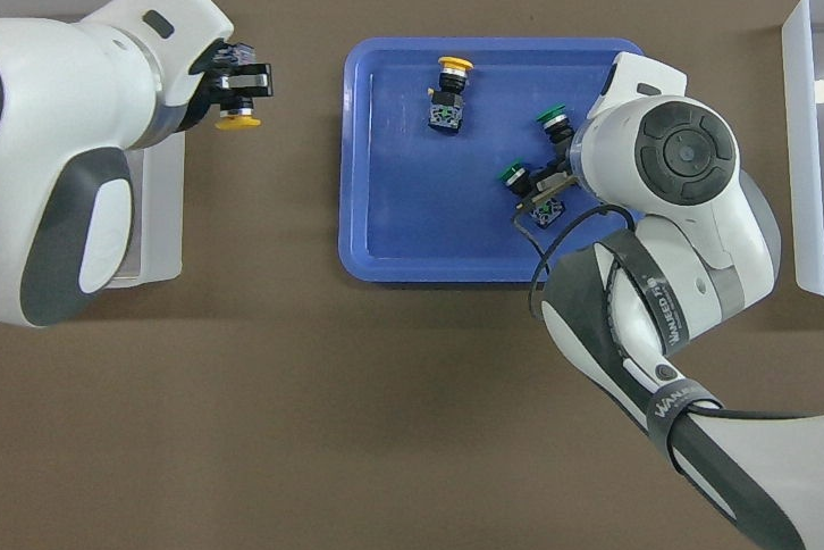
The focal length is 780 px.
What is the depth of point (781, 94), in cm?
89.0
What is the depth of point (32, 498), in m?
0.82
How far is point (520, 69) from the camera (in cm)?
88.6
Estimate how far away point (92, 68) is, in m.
0.44
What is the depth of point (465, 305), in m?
0.86
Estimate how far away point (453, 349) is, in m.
0.85
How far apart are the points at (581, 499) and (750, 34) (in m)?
0.55
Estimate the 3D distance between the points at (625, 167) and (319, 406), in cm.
50.1
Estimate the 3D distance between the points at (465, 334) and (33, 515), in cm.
48.6
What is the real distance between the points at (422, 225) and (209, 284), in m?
0.24
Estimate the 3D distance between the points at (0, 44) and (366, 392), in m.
0.56
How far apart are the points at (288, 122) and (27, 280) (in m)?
0.47
